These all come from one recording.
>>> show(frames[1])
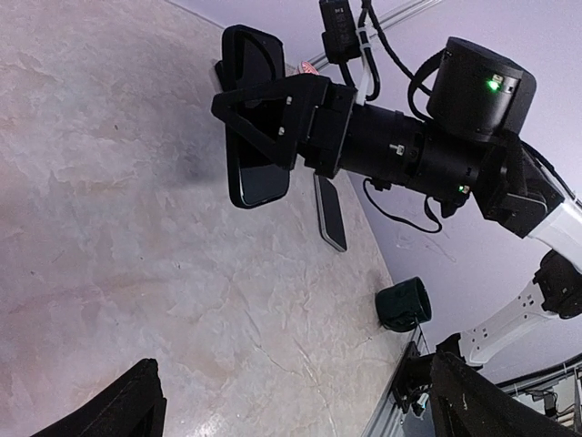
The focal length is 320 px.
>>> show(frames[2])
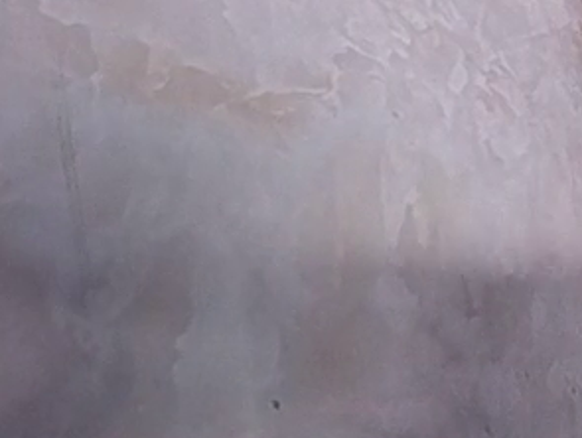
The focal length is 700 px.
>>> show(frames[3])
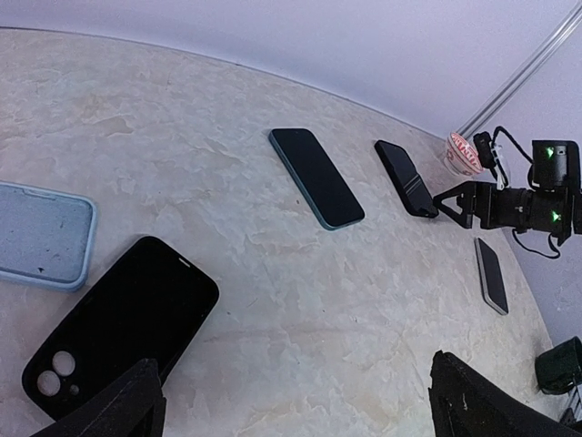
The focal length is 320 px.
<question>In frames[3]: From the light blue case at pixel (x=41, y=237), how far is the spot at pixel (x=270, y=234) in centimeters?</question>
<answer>~20.2 cm</answer>
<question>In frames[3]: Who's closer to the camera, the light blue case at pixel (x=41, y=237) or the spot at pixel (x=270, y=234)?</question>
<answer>the light blue case at pixel (x=41, y=237)</answer>
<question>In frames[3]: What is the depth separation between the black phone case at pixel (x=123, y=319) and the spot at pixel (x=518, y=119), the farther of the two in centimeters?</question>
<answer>~48.7 cm</answer>
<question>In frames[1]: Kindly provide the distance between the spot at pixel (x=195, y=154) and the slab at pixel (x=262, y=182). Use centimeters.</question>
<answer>~10.6 cm</answer>
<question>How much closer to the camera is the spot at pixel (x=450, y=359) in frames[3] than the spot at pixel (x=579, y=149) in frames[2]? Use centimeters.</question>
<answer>18.5 cm</answer>
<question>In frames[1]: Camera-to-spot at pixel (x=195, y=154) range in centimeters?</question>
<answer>~33.4 cm</answer>
